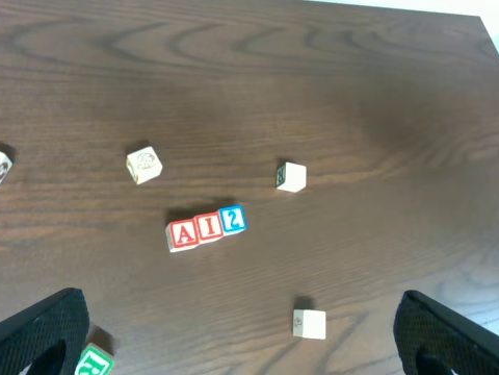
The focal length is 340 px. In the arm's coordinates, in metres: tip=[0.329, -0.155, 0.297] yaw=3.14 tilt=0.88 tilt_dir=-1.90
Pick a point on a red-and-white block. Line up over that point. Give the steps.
Red-and-white block: pixel (181, 229)
Going straight down, the gripper lands at: (135, 311)
Offset right in the image ~ 0.038 m
Offset up in the image ~ 0.086 m
Image right, in the arm's axes = (cos(yaw), sin(yaw)) = (cos(3.14), sin(3.14)) = (-1.000, 0.002)
Image up, in the arm's axes = (-sin(yaw), cos(yaw)) = (-0.002, -1.000)
Move = offset right * image right + offset up * image up = 0.038 * (-1.000, 0.002) + 0.086 * (-0.002, -1.000) = (-0.038, -0.086) m
Target = tip + move = (0.329, -0.155) + (-0.038, -0.086) = (0.291, -0.241) m
Distance to move = sqrt((-0.038)**2 + (-0.086)**2) = 0.094 m
Lined up to begin with (within 0.02 m)? 0.094 >= 0.02, so no
